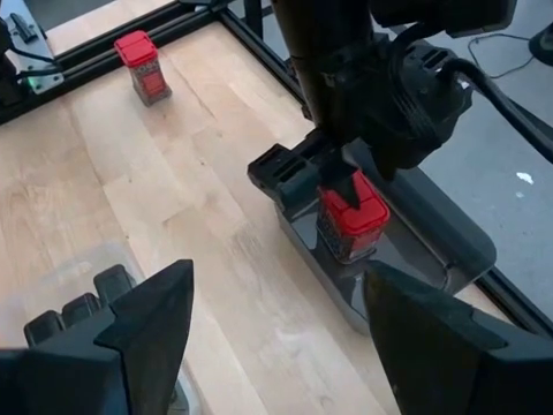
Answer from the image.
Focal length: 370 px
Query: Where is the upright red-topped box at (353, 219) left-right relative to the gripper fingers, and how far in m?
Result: right by 0.090 m
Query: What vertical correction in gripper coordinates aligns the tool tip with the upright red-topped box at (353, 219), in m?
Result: down by 0.076 m
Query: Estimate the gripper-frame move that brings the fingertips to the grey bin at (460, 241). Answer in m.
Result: right by 0.197 m, down by 0.100 m, forward by 0.229 m
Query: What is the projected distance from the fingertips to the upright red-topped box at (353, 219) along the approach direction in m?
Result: around 0.227 m
